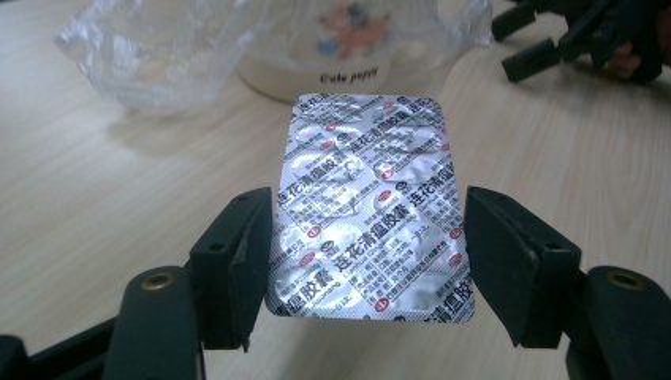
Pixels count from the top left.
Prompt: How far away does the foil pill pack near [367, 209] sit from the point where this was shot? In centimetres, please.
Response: 9.9 cm

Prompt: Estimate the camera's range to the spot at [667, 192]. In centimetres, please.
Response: 23.0 cm

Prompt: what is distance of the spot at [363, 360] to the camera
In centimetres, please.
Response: 14.4 cm

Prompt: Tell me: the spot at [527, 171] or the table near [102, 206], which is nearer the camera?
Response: the table near [102, 206]

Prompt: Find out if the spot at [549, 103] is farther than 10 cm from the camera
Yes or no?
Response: yes

